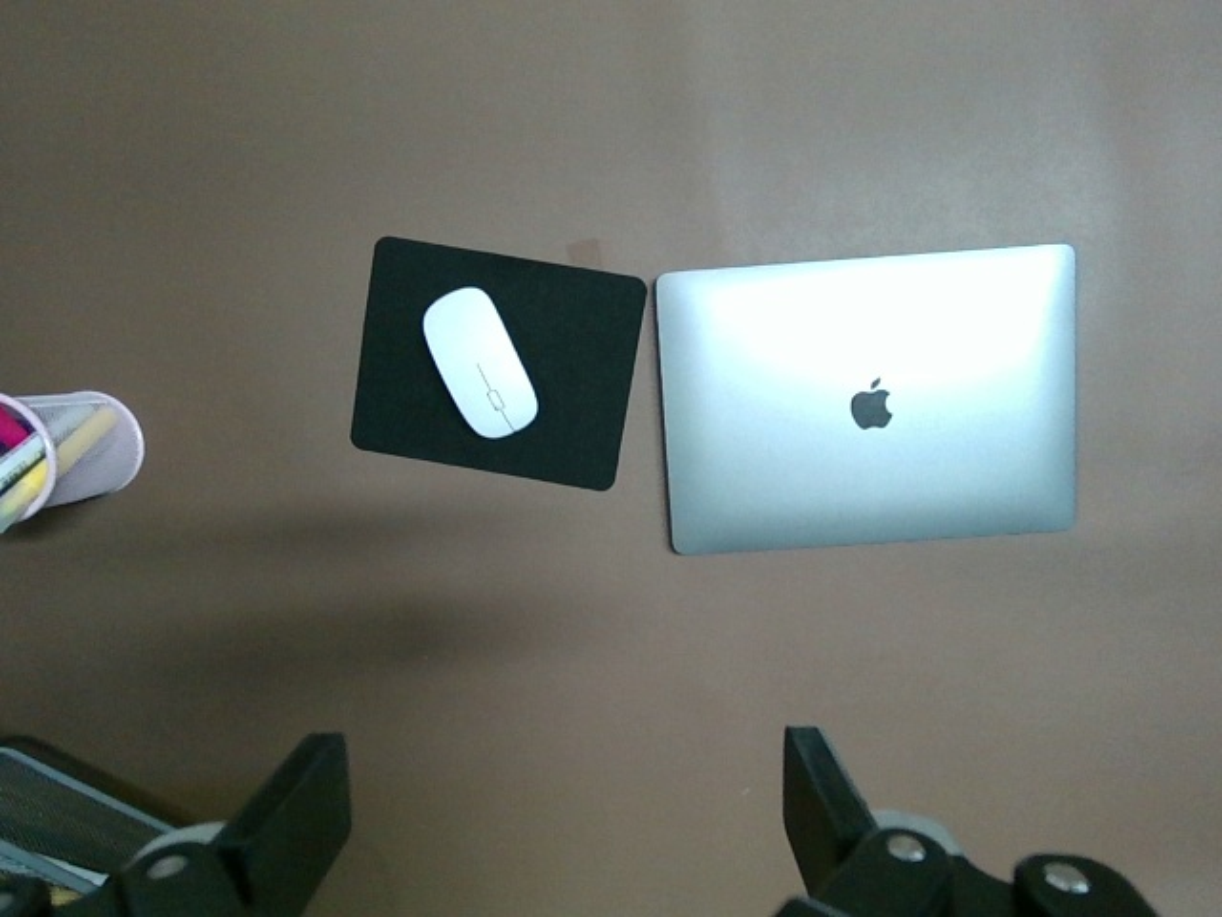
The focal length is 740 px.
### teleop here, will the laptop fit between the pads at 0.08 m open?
nope

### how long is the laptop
I make the laptop about 0.303 m.

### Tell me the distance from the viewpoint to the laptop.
Its depth is about 0.547 m.

